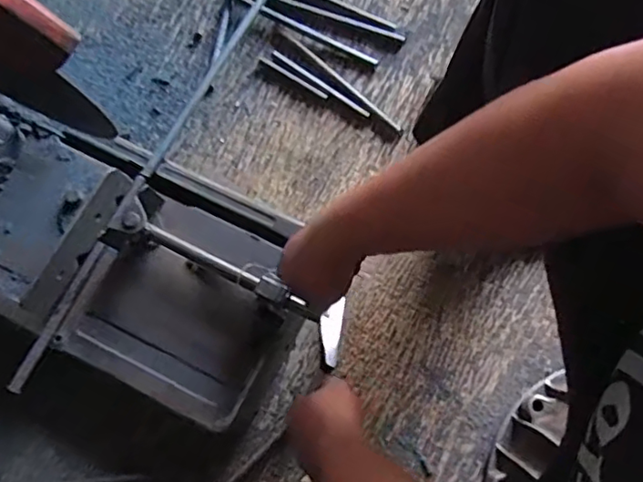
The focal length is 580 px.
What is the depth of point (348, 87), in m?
0.792
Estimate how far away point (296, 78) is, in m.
0.793
